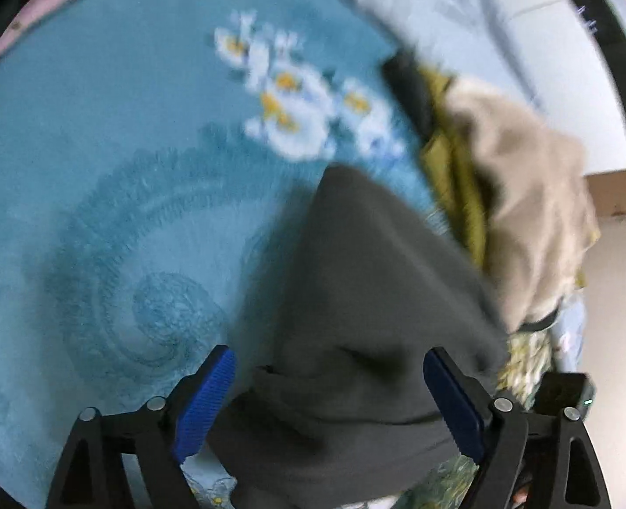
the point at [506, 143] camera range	9.6 inches
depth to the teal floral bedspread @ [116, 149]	5.6 inches
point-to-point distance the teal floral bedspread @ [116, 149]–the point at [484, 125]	13.9 inches
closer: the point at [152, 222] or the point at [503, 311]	The point at [152, 222]
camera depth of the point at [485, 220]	9.7 inches
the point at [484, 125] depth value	9.4 inches
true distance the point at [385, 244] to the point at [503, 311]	7.5 inches
